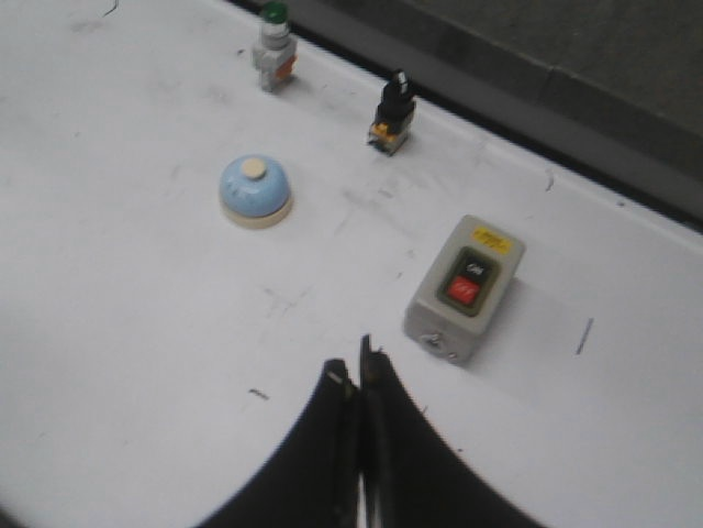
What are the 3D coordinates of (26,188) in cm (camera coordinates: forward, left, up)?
(45.5, 26.8, 5.2)

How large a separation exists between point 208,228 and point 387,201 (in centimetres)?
15.9

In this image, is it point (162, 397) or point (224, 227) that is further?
point (224, 227)

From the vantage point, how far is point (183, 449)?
356 mm

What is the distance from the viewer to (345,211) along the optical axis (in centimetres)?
47.9

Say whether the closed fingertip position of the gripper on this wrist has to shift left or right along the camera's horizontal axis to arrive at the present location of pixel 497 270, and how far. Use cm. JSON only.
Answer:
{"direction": "right", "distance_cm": 10.6}

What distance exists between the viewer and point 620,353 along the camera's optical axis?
432 millimetres

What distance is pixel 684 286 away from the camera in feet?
1.56

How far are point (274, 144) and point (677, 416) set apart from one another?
1.316 feet

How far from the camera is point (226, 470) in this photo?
0.35 m

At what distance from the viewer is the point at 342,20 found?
1.836 ft

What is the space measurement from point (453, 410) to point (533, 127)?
294 millimetres

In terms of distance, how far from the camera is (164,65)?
21.79 inches

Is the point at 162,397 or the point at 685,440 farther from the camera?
the point at 685,440

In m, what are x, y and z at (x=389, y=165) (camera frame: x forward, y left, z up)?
(0.514, -0.039, 0.081)

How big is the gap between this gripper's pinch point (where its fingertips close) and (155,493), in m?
0.28

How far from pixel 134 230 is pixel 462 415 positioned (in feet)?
0.97

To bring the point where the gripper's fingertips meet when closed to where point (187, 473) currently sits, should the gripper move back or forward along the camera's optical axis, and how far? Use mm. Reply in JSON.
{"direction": "forward", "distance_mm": 232}

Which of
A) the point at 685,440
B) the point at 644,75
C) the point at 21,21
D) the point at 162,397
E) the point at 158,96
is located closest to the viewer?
the point at 162,397

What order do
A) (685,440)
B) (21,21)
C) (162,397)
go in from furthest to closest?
(21,21)
(685,440)
(162,397)

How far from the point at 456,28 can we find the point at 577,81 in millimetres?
113

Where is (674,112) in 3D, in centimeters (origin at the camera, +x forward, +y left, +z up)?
(44.5, -26.6, 11.3)

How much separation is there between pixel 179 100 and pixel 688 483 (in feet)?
1.73

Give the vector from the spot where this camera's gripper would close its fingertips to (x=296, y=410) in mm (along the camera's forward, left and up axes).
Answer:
(263, 40, -80)

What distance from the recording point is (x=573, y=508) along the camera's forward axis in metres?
0.36

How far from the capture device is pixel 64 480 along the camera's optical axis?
0.34 m

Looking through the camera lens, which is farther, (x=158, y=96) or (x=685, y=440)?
(x=158, y=96)
